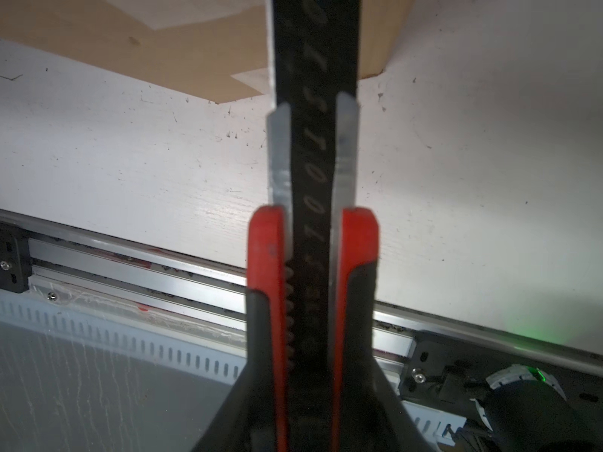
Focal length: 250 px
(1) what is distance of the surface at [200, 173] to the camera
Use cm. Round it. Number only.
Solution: 23
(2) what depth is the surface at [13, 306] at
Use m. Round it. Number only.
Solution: 0.31
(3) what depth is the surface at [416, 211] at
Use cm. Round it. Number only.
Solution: 21
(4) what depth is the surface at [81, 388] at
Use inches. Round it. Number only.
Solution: 13
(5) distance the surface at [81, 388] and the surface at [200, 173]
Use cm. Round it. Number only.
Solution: 32
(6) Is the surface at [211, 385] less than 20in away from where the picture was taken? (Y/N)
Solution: Y
